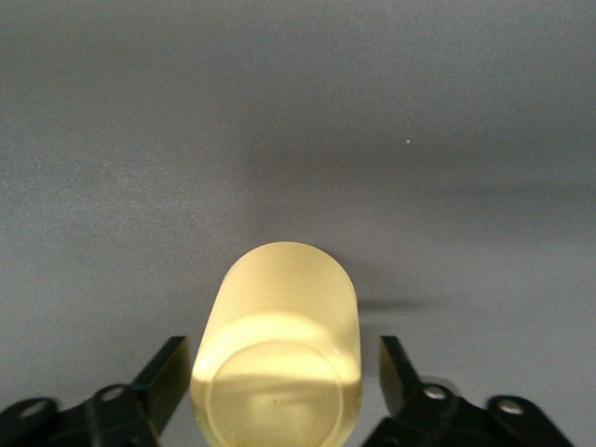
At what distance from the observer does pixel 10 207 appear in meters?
0.194

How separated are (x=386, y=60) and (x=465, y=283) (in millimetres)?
128

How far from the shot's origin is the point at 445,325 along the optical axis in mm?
203

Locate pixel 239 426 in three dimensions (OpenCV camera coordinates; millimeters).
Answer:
(-20, 66, 117)

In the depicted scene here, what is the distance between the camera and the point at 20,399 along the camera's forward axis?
0.681 feet

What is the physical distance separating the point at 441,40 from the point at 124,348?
24.0 centimetres

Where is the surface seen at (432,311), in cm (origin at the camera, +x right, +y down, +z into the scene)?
(7.4, 4.9, 20.2)

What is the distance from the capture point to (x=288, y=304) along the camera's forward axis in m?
0.121

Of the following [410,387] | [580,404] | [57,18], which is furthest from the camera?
[580,404]

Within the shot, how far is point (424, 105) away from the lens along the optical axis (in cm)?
18.8

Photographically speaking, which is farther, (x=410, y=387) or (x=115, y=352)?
(x=115, y=352)

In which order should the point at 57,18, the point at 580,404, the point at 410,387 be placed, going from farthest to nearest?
the point at 580,404 > the point at 57,18 > the point at 410,387

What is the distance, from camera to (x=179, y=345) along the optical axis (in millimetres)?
143

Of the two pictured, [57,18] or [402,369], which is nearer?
[402,369]

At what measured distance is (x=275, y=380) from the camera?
114mm

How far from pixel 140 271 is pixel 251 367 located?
0.113 meters

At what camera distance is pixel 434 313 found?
202 millimetres

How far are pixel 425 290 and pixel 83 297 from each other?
0.191 m

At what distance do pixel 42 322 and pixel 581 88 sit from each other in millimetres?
320

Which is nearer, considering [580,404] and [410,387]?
[410,387]

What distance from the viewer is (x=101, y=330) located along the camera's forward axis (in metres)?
0.202

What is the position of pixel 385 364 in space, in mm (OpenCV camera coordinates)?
(34, 55, 142)

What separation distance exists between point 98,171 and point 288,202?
10.3 cm
